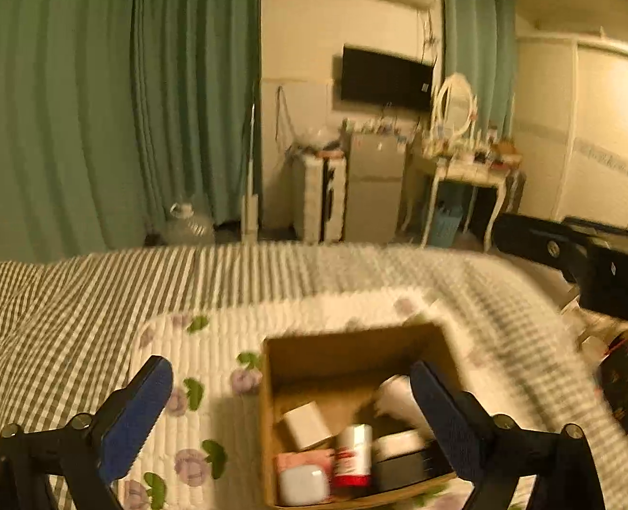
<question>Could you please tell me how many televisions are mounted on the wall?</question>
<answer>Just one.</answer>
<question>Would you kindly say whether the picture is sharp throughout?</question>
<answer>No, it is rather soft, with noticeable blur in parts of the image.</answer>
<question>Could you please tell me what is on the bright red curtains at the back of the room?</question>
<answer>The curtains are actually green or teal rather than bright red, and they look plain.</answer>
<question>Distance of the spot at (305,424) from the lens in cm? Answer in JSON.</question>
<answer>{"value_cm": 31.4}</answer>
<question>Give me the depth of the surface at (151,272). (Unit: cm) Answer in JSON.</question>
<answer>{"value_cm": 52.0}</answer>
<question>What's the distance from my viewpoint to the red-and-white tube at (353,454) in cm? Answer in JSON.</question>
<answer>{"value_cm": 27.6}</answer>
